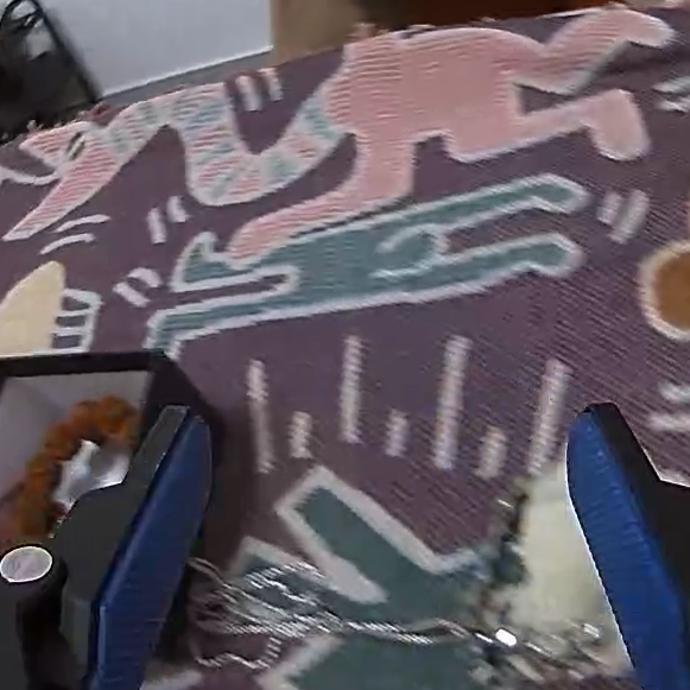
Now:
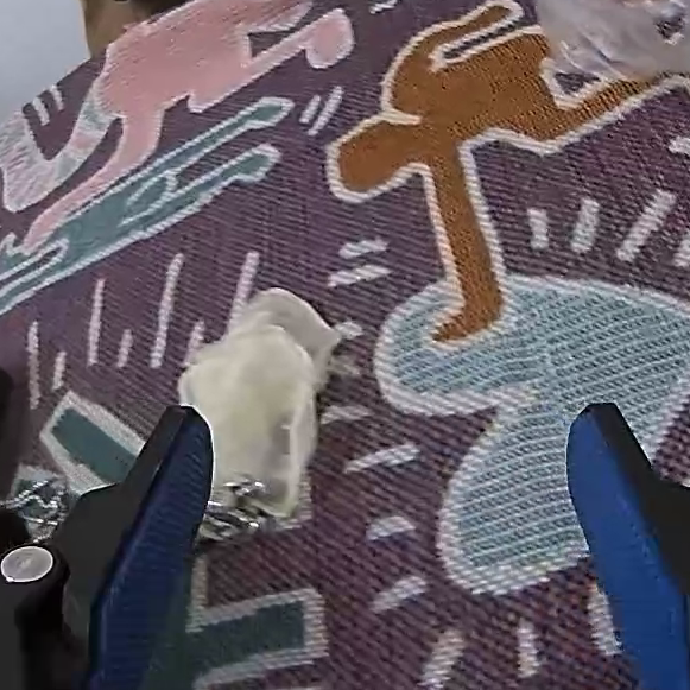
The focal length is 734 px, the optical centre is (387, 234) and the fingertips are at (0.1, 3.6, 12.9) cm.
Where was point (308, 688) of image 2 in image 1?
out of view
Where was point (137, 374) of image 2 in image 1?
[417, 471]
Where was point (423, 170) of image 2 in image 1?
out of view
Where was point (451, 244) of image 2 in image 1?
out of view
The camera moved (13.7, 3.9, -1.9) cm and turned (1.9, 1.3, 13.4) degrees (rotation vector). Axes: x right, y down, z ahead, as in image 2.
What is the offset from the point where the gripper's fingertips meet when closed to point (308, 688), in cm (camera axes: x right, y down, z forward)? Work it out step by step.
Match in image 1: out of view, so can't triangulate
Estimated depth ≈ 18.4 cm
Right of the camera ≈ -2.3 cm
Down from the camera ≈ 13.2 cm
Offset = (right, down, depth) - fingertips = (-2.3, 13.2, 18.4) - (0.1, 3.6, 12.9) = (-2.4, 9.6, 5.5) cm
Would the fingertips close on that exact spot? no
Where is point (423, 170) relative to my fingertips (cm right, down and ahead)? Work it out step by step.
Match in image 1: out of view, so can't triangulate
Estimated depth ≈ 30.7 cm
Right of the camera = (x - centre x) · depth / focal length = (423 - 387) · 30.7 / 734 = 1.5 cm
Down from the camera = (y - centre y) · depth / focal length = (170 - 234) · 30.7 / 734 = -2.7 cm
Offset = (right, down, depth) - fingertips = (1.5, -2.7, 30.7) - (0.1, 3.6, 12.9) = (1.4, -6.3, 17.8) cm
Would the fingertips close on that exact spot? no
